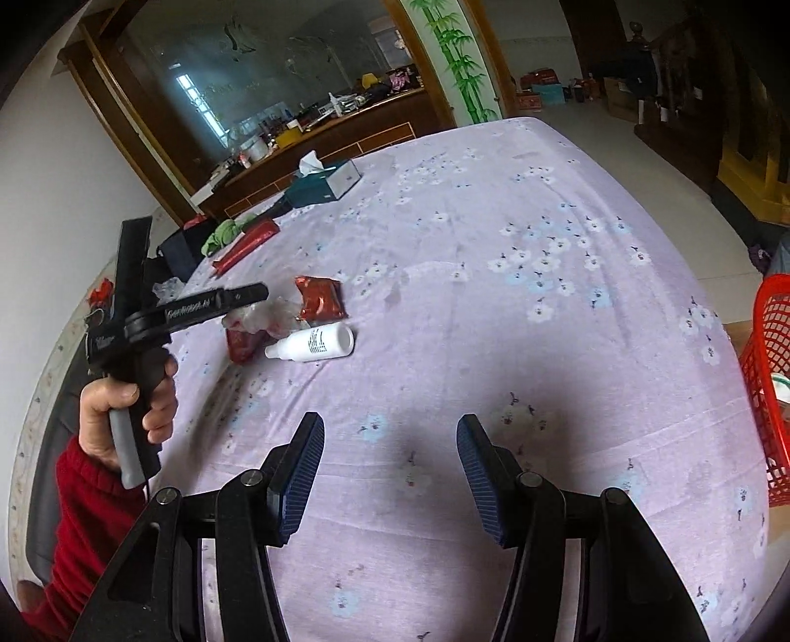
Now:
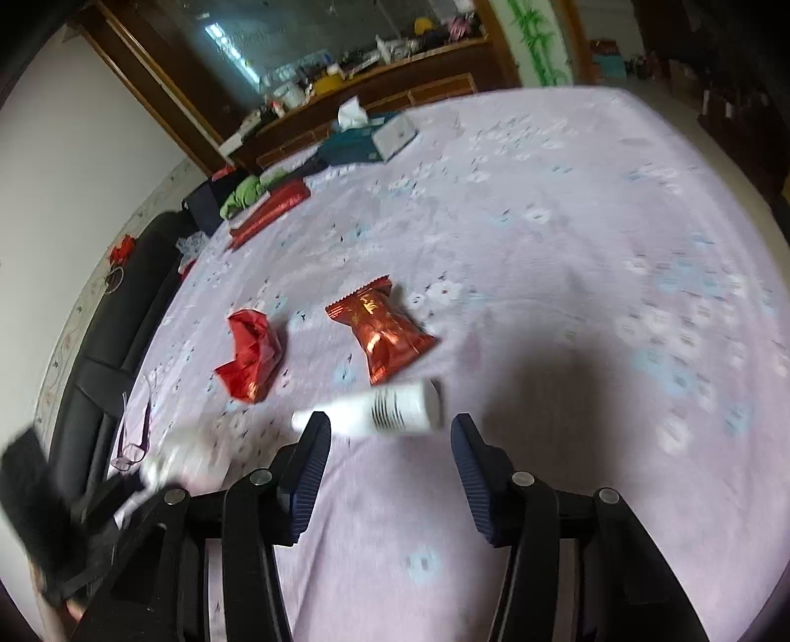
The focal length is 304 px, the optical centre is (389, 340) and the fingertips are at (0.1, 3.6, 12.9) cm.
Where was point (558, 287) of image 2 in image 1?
[449, 253]
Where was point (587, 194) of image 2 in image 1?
[480, 197]
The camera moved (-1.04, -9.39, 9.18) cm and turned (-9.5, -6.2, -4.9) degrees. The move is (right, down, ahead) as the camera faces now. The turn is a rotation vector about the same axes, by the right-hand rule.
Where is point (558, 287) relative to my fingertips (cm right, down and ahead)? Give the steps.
In image 1: (449, 253)
Lens distortion: noticeable, but triangulation still works here
With the camera's turn undone = (449, 253) rotated by (9.5, 6.2, 4.9) degrees = (500, 199)
Parallax in y = 199 - 287 = -88 px
Pixels from centre = 199 - 340 = -141 px
Depth = (focal length × move down - pixels from centre × move ahead) / parallax = (304 × (-9.39) - (-141) × 9.18) / (-88) = (-2854.56 - (-1294.38)) / (-88) = -1560.18 / (-88) = 17.7 cm
Right of the camera ≈ 11.2 cm
Down from the camera ≈ -3.5 cm
From the fingertips = (right, down, depth) - fingertips = (11.2, -3.5, 17.7) - (0.1, 3.6, 12.9) = (11.1, -7.1, 4.8) cm
Between the fingers? no
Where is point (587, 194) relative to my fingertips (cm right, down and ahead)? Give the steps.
In image 1: (480, 197)
Lens distortion: too large to triangulate
Estimated depth ≈ 20.7 cm
Right of the camera ≈ 17.8 cm
Down from the camera ≈ -13.1 cm
From the fingertips = (right, down, depth) - fingertips = (17.8, -13.1, 20.7) - (0.1, 3.6, 12.9) = (17.7, -16.7, 7.8) cm
Between the fingers? no
